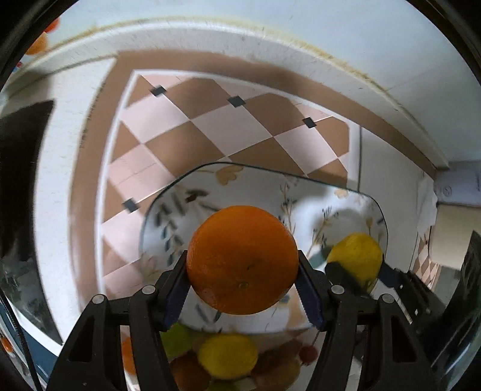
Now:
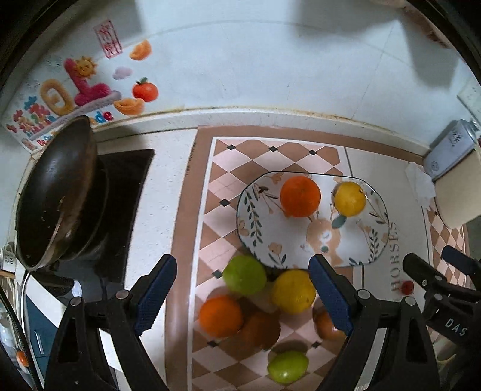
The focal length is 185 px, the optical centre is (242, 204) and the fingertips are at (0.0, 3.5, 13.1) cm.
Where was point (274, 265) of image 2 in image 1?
[203, 325]
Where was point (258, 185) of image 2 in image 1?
[185, 189]
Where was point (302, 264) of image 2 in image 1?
[243, 324]
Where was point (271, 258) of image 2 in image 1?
[200, 314]
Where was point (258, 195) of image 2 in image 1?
[184, 205]
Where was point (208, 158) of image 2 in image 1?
[115, 113]
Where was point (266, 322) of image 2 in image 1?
[195, 379]
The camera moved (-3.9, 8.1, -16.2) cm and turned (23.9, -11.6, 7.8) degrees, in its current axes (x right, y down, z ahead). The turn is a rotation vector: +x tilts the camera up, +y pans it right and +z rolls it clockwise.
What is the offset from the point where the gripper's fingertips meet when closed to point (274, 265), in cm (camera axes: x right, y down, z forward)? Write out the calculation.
Same point in image 1: (203, 325)
Lens distortion: too large to triangulate
Depth by eye ≈ 25.0 cm
Right of the camera ≈ 4.6 cm
Down from the camera ≈ 8.7 cm
From the fingertips = (right, down, depth) - fingertips = (4.6, 8.7, 25.0) - (0.0, 3.5, 13.1) = (4.6, 5.2, 11.9) cm
Would closing now pinch that exact spot? no
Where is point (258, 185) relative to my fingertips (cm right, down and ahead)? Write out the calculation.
Same point in image 1: (185, 189)
Lens distortion: small
Without the rotation = (185, 189) rotated by (-23.9, 11.6, -7.8) degrees = (226, 273)
Disparity in y = 273 - 185 = 88 px
Pixels from centre = 273 - 204 = 69 px
Depth = (focal length * move down - pixels from centre * move ahead) / disparity = (185 * 8.1 - 69 * (-16.2)) / 88 = (1498.5 - (-1117.8)) / 88 = 2616.3 / 88 = 29.7 cm
Right of the camera = (x - centre x) * depth / focal length = (258 - 242) * 29.7 / 185 = 2.6 cm
Down from the camera = (y - centre y) * depth / focal length = (185 - 204) * 29.7 / 185 = -3.1 cm
From the fingertips = (right, down, depth) - fingertips = (2.6, -3.1, 29.7) - (0.0, 3.5, 13.1) = (2.6, -6.6, 16.6) cm
Would closing now pinch that exact spot? no
